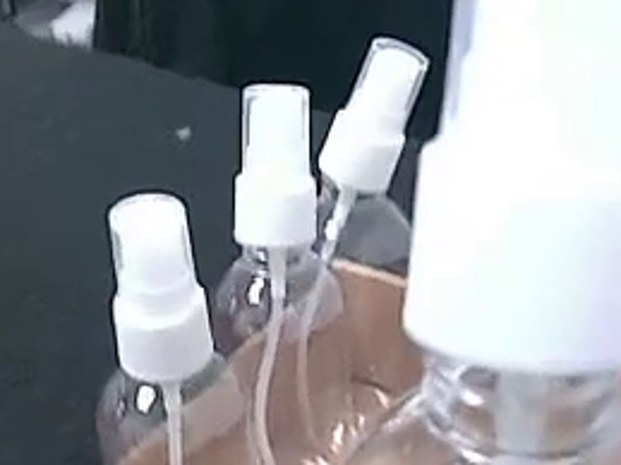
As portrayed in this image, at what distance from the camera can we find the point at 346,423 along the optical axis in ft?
1.188

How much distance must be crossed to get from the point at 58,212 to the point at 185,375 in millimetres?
277

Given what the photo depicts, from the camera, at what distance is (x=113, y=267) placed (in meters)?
0.474

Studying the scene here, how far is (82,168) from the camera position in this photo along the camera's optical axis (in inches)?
21.35

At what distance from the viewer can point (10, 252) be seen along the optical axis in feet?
1.601

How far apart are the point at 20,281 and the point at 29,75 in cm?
19.1

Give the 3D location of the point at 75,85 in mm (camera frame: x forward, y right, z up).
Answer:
(614, -126, 79)

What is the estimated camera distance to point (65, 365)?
16.68 inches

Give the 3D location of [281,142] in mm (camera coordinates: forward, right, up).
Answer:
(290, -7, 23)

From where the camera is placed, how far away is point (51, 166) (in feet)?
1.791

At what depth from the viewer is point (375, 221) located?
342 mm

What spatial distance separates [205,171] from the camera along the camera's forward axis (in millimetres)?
535

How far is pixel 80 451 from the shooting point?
0.386 meters

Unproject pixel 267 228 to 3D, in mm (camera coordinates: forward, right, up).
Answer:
(288, -11, 1)
